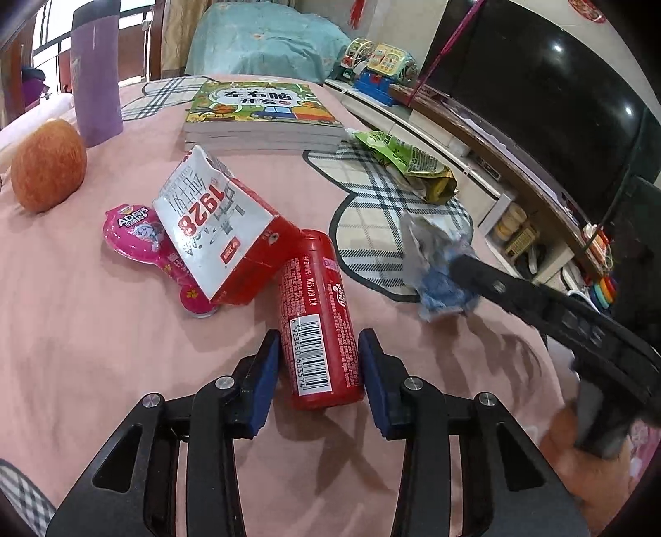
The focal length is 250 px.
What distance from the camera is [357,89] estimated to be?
1160 mm

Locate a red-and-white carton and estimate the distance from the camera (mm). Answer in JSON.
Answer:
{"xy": [219, 231], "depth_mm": 106}

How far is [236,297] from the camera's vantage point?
4.47 inches

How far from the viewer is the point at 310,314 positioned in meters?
0.104

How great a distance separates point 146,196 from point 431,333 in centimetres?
22.7

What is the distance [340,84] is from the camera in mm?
1184

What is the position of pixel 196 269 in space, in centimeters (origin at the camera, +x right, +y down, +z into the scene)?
(-5.4, -0.1, 10.5)

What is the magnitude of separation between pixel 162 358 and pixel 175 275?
0.045m

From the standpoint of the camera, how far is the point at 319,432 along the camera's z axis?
10.2 centimetres

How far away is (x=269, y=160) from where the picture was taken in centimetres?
21.2

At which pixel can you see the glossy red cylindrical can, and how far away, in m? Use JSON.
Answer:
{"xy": [320, 322], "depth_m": 0.102}

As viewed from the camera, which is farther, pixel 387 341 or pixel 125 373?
pixel 387 341

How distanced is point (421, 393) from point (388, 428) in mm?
16

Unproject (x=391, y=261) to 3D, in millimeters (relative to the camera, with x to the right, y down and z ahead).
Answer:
(51, -7, 174)

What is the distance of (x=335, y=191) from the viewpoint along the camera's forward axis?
20.4cm

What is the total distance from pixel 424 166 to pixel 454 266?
132 millimetres

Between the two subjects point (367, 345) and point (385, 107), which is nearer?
point (367, 345)

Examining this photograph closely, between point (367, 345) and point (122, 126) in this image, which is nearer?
point (367, 345)

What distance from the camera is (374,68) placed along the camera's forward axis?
3.414ft
